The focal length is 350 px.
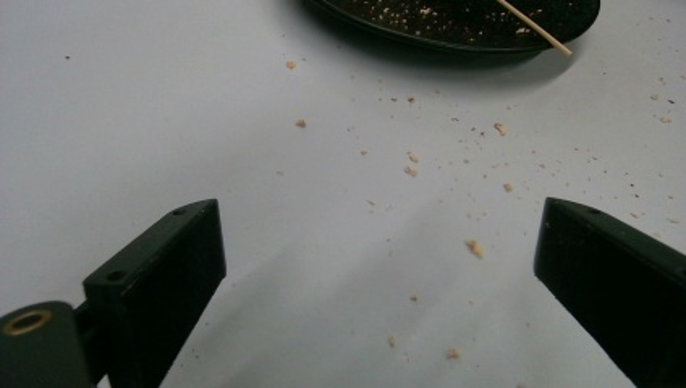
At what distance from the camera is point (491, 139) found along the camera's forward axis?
0.557 ft

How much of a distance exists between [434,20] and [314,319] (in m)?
0.177

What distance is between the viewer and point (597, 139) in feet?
0.582

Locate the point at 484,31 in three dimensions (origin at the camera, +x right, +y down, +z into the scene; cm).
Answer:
(8.0, -9.2, 19.7)

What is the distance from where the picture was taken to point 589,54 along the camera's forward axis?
22.1 centimetres

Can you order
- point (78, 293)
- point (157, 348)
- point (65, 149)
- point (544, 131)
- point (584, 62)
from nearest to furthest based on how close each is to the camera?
point (157, 348), point (78, 293), point (65, 149), point (544, 131), point (584, 62)

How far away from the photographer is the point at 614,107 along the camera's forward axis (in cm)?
19.3

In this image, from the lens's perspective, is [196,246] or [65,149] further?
[65,149]

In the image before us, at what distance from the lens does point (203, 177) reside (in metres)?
0.142

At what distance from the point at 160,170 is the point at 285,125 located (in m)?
0.056

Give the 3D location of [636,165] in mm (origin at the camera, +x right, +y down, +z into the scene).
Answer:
(143, -14, 170)

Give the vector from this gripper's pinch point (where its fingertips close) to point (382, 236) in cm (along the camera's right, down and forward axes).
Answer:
(0.6, 0.9, 2.2)

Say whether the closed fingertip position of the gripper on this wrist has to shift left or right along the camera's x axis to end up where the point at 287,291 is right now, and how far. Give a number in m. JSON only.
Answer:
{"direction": "left", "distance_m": 0.029}

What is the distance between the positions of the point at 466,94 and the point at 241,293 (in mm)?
149

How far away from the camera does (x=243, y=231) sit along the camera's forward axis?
13.1cm

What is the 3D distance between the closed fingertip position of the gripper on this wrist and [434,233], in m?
0.037

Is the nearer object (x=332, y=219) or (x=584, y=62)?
(x=332, y=219)

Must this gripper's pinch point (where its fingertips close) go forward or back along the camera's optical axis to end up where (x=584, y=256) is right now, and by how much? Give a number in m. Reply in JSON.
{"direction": "back", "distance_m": 0.035}

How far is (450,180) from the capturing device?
6.05 inches

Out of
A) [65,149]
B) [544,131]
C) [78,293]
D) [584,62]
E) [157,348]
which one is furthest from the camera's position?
[584,62]

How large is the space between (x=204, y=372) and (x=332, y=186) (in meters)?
0.079

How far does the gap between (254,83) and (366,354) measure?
0.134m

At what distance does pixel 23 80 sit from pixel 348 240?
0.167m

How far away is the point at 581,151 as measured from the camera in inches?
6.78

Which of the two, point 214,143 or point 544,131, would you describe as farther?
point 544,131

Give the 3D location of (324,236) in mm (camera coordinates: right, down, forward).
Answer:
(-7, 16, 133)

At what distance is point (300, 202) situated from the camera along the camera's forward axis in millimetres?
140
